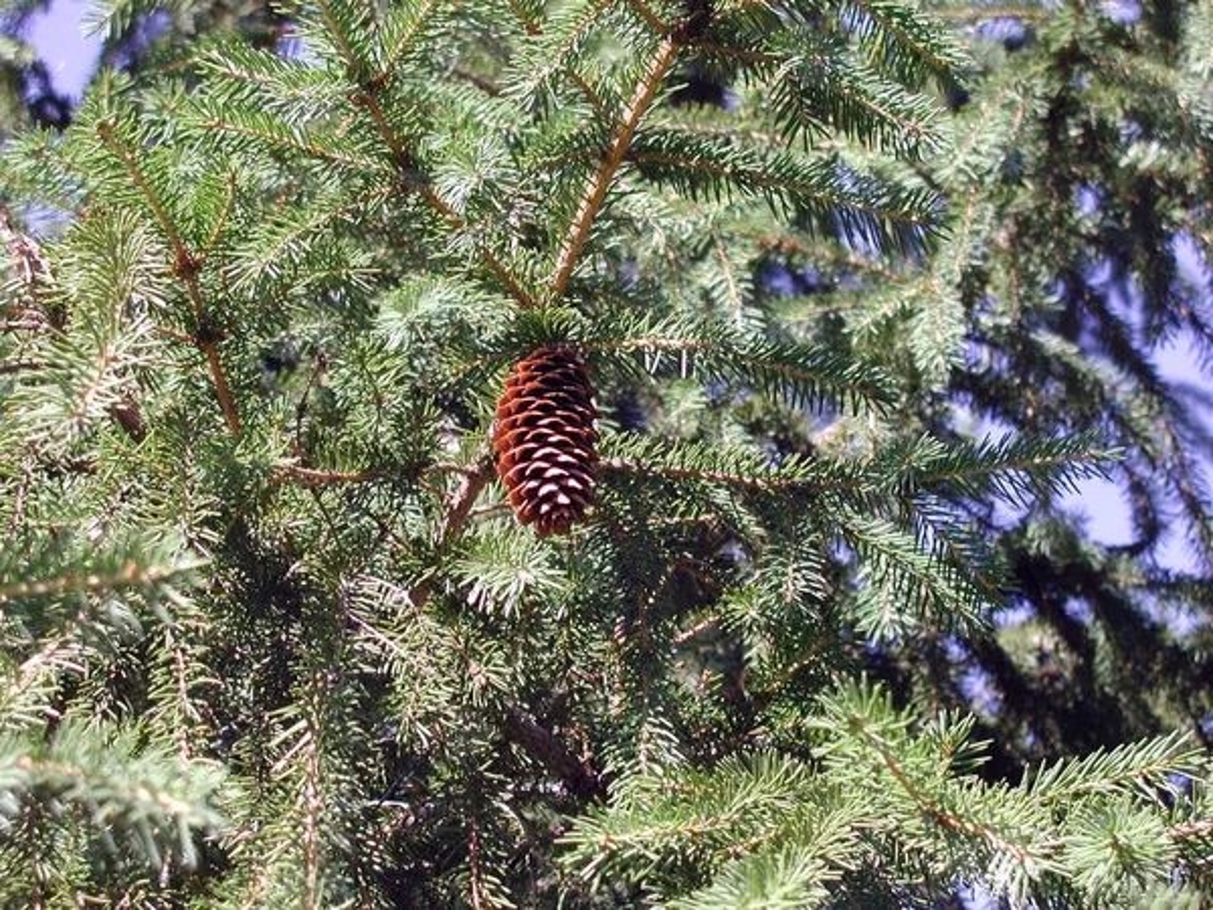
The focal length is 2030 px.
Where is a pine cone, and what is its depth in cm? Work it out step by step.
Pixel: (548, 439)
Endpoints: (544, 536), (548, 346)
Size in pixels = √((548 − 544)² + (536 − 346)²) = 190 px
Physical size ≈ 8.8 cm
Distance from the camera = focal length × physical size / size in pixels = 2030 × 8.8 / 190 = 94.0 cm
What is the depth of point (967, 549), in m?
1.014
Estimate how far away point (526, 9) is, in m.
1.080
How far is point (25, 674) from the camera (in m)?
0.827
